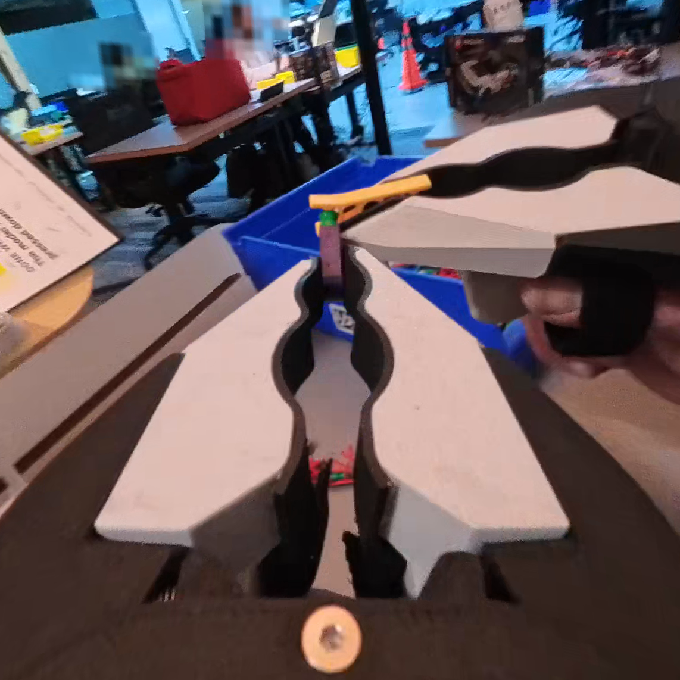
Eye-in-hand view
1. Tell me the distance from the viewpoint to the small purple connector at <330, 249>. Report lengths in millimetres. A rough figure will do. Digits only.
135
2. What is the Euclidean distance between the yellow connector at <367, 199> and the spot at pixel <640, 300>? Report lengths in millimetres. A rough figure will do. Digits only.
85
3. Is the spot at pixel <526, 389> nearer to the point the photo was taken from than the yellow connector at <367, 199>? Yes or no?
yes
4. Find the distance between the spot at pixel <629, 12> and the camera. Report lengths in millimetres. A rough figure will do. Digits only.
2455
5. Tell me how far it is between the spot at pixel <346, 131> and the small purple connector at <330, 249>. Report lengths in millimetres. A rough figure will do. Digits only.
4067
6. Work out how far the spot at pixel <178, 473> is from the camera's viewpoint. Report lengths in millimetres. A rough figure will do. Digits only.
72
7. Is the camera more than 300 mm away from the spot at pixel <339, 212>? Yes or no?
no
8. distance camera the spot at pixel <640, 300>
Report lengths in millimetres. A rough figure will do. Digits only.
140
